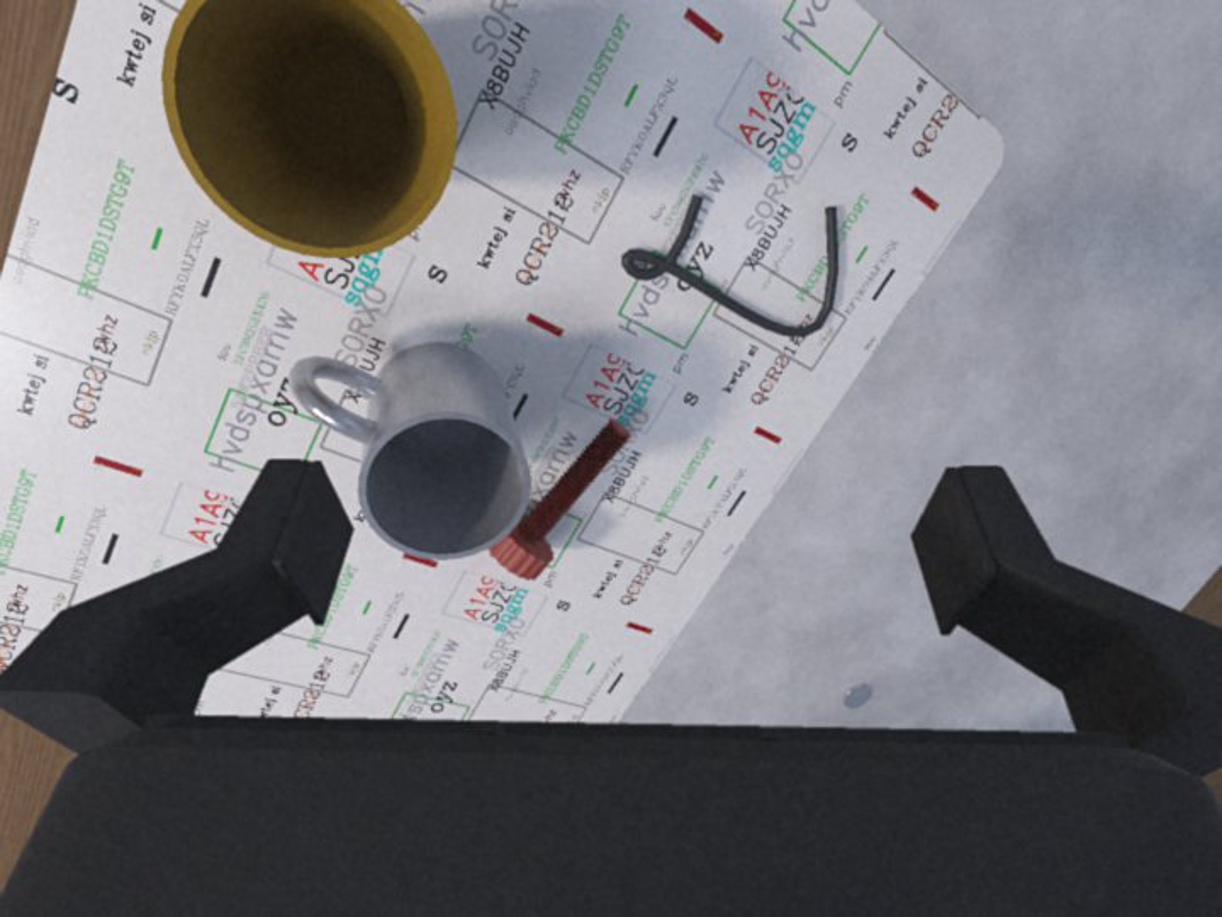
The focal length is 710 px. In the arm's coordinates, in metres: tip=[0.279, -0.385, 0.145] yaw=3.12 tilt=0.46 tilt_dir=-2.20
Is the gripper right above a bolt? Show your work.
Bolt: pixel (528, 535)
Going straight down, the gripper lands at: (494, 249)
Offset right in the picture ~ 0.004 m
Offset up in the picture ~ -0.147 m
Picture right, in the arm's axes = (cos(yaw), sin(yaw)) = (cos(3.12), sin(3.12)) = (-1.000, 0.022)
Picture up, in the arm's axes = (-sin(yaw), cos(yaw)) = (-0.022, -1.000)
Move = offset right * picture right + offset up * picture up = 0.004 * (-1.000, 0.022) + (-0.147) * (-0.022, -1.000) = (-0.001, 0.147) m
Target = tip + move = (0.279, -0.385) + (-0.001, 0.147) = (0.278, -0.238) m
Distance to move = sqrt((-0.001)**2 + 0.147**2) = 0.147 m
Lined up (within 0.02 m)? 0.147 >= 0.02, so no
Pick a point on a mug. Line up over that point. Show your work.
Mug: pixel (435, 462)
Going straight down, the gripper lands at: (494, 249)
Offset right in the picture ~ -0.040 m
Offset up in the picture ~ -0.107 m
Picture right, in the arm's axes = (cos(yaw), sin(yaw)) = (cos(3.12), sin(3.12)) = (-1.000, 0.022)
Picture up, in the arm's axes = (-sin(yaw), cos(yaw)) = (-0.022, -1.000)
Move = offset right * picture right + offset up * picture up = -0.040 * (-1.000, 0.022) + (-0.107) * (-0.022, -1.000) = (0.042, 0.106) m
Target = tip + move = (0.279, -0.385) + (0.042, 0.106) = (0.321, -0.279) m
Distance to move = sqrt(0.042**2 + 0.106**2) = 0.114 m
Already lined up (within 0.02 m)? 0.114 >= 0.02, so no
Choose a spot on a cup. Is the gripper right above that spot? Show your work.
Cup: pixel (311, 119)
Going straight down, the gripper lands at: (494, 249)
Offset right in the picture ~ -0.070 m
Offset up in the picture ~ 0.057 m
Picture right, in the arm's axes = (cos(yaw), sin(yaw)) = (cos(3.12), sin(3.12)) = (-1.000, 0.022)
Picture up, in the arm's axes = (-sin(yaw), cos(yaw)) = (-0.022, -1.000)
Move = offset right * picture right + offset up * picture up = -0.070 * (-1.000, 0.022) + 0.057 * (-0.022, -1.000) = (0.069, -0.059) m
Target = tip + move = (0.279, -0.385) + (0.069, -0.059) = (0.348, -0.444) m
Distance to move = sqrt(0.069**2 + (-0.059)**2) = 0.091 m
Lined up (within 0.02 m)? 0.091 >= 0.02, so no
